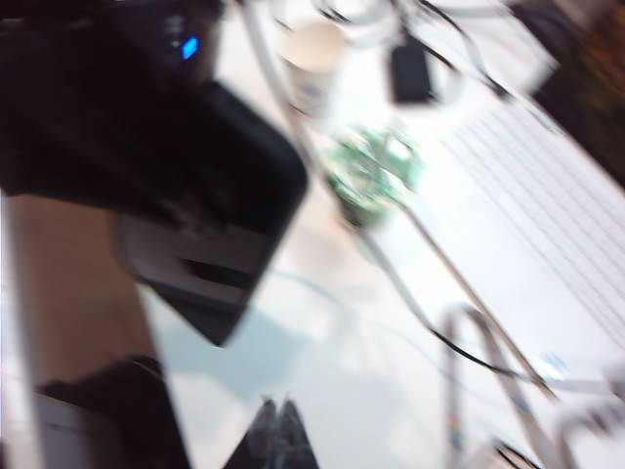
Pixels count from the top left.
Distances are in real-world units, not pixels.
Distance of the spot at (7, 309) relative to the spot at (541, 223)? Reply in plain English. Roughly 0.554 m in a straight line.
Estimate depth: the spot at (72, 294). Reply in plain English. The depth is 1.207 m.
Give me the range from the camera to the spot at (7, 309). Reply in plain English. About 0.444 m.
